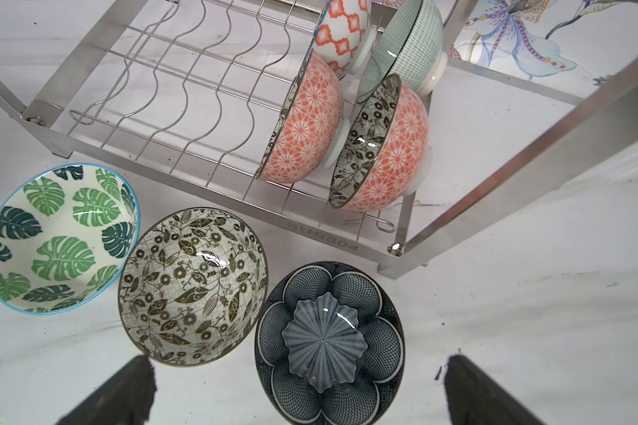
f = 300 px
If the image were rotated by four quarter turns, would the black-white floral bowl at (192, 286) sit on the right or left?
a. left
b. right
a
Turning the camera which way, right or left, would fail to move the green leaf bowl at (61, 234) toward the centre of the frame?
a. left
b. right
b
